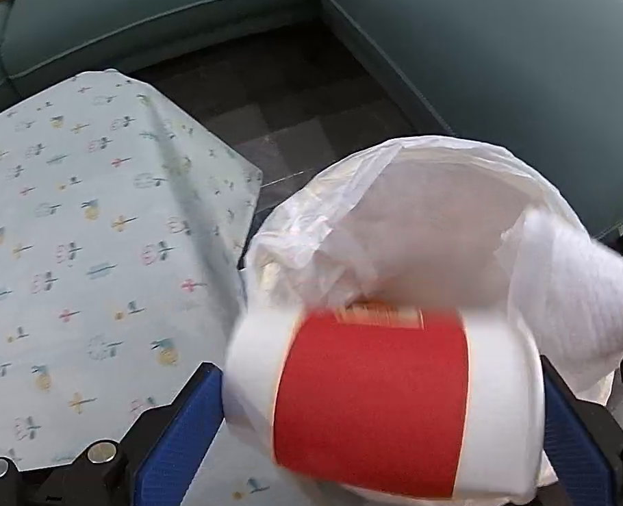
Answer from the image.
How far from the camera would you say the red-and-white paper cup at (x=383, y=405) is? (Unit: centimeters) The depth is 10 cm.
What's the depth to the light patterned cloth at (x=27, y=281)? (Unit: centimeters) Roughly 27 cm.
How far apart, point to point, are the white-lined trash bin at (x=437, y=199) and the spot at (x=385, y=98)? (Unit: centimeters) Straight line: 75 cm.
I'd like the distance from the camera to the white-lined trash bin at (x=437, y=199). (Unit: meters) I'd say 0.34 m.
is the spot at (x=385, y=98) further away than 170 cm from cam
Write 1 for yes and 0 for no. 0
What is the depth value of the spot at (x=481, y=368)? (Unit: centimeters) 10 cm or so.
